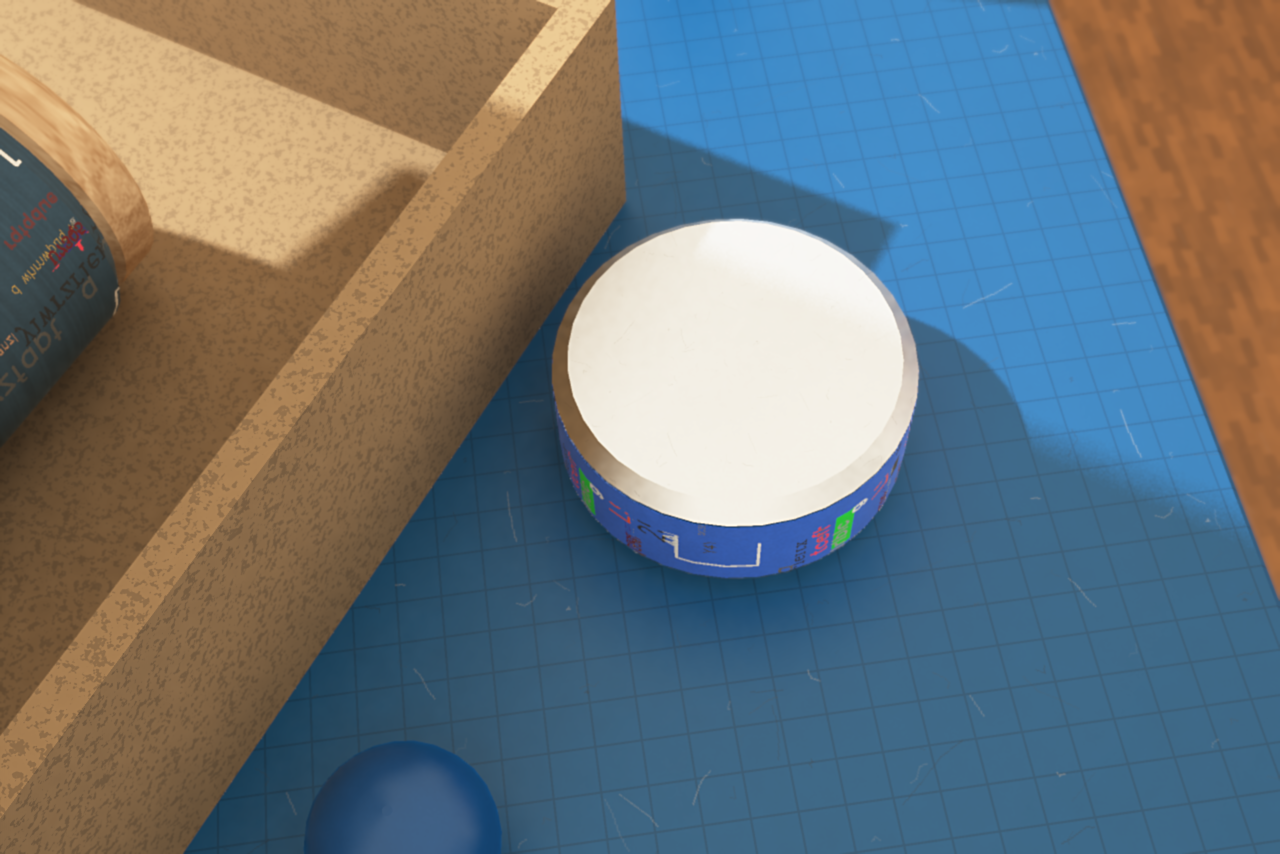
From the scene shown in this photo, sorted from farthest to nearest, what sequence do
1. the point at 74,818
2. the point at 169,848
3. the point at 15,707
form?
the point at 15,707 → the point at 169,848 → the point at 74,818

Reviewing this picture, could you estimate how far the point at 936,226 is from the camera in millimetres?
419

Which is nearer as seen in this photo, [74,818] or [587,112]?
[74,818]

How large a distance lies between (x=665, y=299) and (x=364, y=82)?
0.119m

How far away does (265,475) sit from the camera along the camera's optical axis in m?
0.302

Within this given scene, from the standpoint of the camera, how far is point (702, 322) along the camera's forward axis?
0.362 m

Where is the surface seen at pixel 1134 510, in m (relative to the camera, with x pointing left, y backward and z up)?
(-0.119, -0.373, -0.020)

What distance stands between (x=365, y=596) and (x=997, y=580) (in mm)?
149

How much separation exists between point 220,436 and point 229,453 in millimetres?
90

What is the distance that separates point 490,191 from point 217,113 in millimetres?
138

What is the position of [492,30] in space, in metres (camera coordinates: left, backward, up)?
(0.036, -0.379, 0.097)

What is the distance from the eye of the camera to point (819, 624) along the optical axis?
360 mm

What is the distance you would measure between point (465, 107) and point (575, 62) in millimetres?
62

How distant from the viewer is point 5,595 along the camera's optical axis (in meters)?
0.366

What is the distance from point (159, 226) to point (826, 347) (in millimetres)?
189

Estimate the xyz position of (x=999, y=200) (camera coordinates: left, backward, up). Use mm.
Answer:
(-98, -423, 62)

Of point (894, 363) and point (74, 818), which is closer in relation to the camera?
point (74, 818)

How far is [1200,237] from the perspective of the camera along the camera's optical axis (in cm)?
152.0

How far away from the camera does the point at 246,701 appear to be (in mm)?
335

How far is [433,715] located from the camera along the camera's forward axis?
1.153 ft

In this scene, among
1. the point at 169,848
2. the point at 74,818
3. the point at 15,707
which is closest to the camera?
the point at 74,818

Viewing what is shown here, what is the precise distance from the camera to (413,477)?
0.369m

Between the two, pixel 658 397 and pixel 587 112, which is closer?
pixel 658 397
